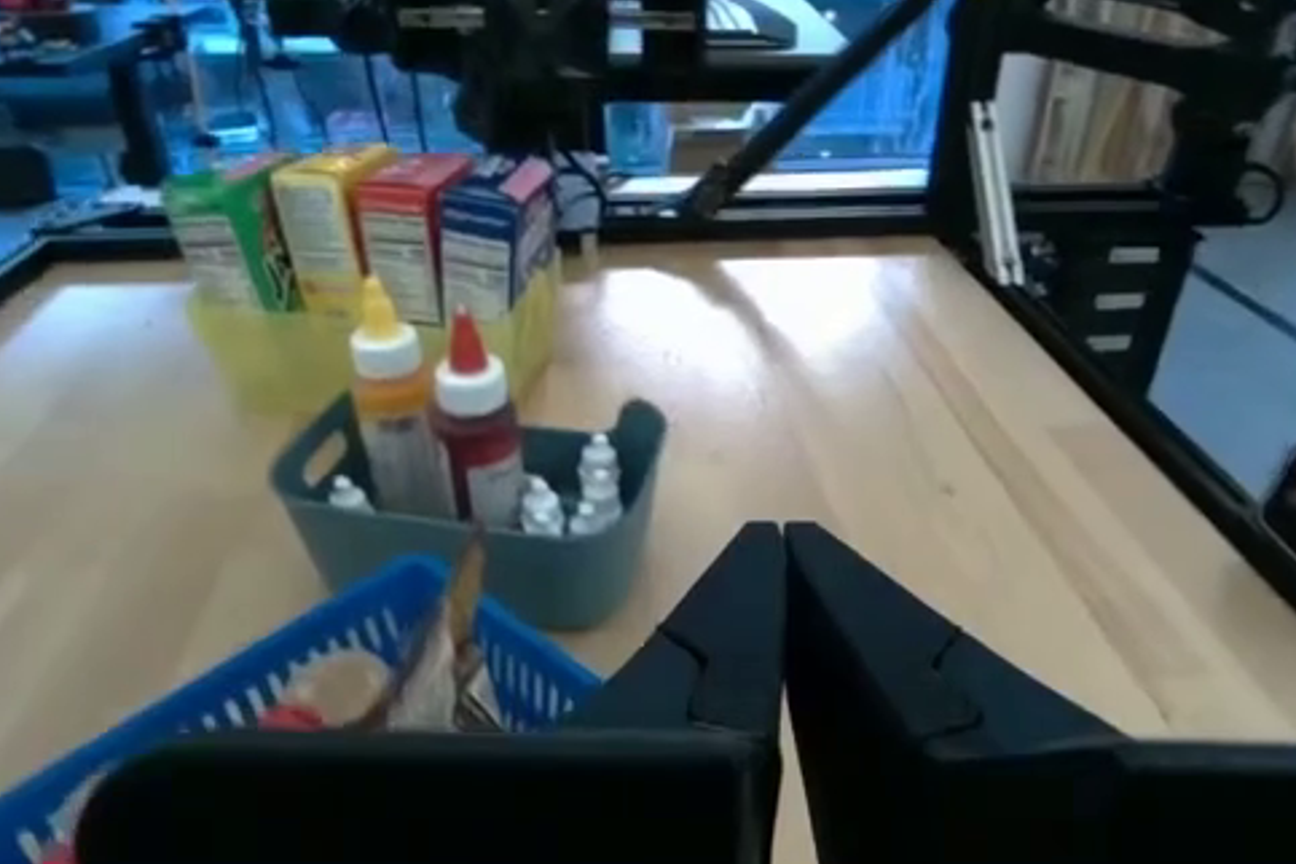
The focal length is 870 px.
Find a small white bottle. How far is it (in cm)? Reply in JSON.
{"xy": [350, 497], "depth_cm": 36.4}
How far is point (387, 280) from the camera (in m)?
0.490
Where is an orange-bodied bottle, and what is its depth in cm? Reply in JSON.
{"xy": [393, 376], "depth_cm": 37.0}
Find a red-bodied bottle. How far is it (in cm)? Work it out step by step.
Location: (476, 422)
Edges: (432, 432), (512, 410)
Size in pixels = √((512 - 432)² + (432 - 410)²) = 83 px
Actual size ≈ 3.3 cm
Distance from the camera = focal length · actual size / size in pixels = 870 · 3.3 / 83 = 34.6 cm
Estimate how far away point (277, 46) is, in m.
1.124
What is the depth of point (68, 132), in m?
2.621
